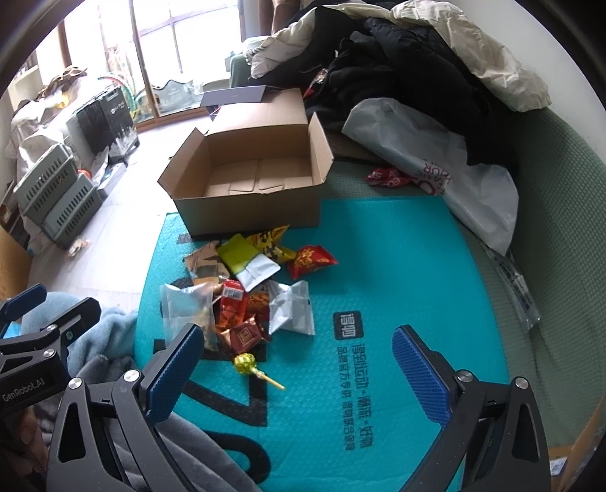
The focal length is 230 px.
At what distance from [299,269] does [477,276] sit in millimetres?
309

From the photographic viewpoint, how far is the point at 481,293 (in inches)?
11.84

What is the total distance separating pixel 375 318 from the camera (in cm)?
29.5

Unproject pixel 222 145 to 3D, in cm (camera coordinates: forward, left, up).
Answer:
(47.0, 17.4, 26.0)

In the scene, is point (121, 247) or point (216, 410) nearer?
point (216, 410)

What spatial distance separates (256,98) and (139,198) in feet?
3.33

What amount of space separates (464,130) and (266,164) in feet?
1.40

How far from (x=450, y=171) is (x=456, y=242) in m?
0.17

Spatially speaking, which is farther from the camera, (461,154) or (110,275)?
(110,275)

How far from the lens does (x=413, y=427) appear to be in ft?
0.68

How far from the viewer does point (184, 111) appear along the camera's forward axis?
1695 millimetres

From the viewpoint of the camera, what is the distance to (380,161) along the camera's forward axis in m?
0.49

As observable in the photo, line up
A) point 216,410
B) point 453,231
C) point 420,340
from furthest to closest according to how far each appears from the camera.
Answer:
1. point 453,231
2. point 216,410
3. point 420,340

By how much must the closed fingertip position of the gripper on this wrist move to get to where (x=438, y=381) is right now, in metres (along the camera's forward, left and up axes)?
(-0.066, -0.048, -0.007)

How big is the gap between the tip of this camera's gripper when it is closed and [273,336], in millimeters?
173

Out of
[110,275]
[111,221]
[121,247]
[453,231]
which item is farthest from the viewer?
[111,221]

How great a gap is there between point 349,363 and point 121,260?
1081 millimetres

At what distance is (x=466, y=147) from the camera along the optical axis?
0.34 meters

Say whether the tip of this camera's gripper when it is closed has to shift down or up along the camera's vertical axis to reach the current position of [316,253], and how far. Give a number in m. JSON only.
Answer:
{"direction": "up", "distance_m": 0.043}

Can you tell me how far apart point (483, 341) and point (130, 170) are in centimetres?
200.5

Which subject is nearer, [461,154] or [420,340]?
[420,340]

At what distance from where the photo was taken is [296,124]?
45.0 centimetres

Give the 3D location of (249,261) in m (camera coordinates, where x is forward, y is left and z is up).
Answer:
(0.316, 0.067, -0.004)

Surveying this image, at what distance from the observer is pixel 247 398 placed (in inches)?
9.60

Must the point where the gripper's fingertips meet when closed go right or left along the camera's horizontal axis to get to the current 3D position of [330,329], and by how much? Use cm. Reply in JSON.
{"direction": "right", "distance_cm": 4.0}

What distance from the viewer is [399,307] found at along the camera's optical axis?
0.30 metres

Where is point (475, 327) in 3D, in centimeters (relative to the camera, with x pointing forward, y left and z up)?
(27.1, -27.2, -10.7)
